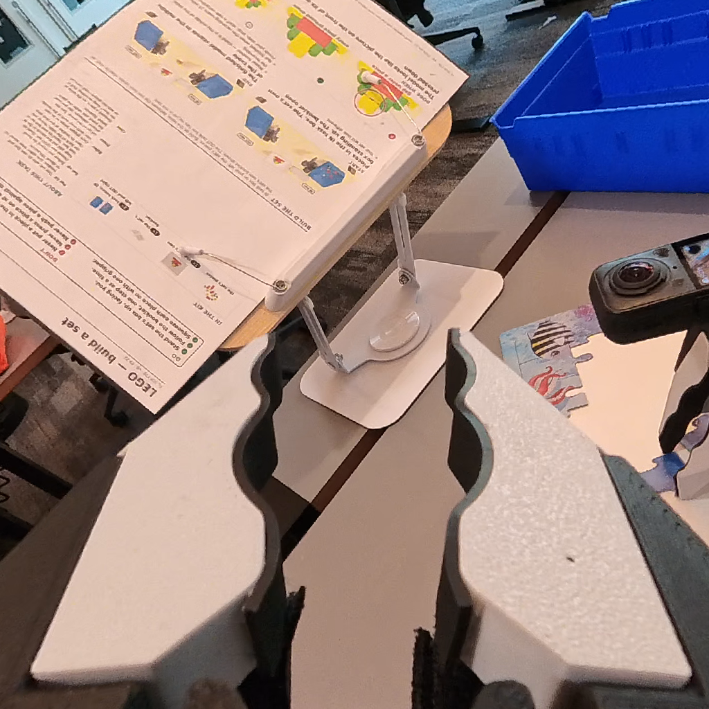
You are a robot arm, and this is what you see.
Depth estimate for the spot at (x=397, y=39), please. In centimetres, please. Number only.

56.7

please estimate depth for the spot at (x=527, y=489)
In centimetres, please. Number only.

8.4

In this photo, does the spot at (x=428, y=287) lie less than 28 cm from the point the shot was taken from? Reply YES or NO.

NO

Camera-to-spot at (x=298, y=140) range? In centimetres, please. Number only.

52.5

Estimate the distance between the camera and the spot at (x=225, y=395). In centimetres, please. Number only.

10.8

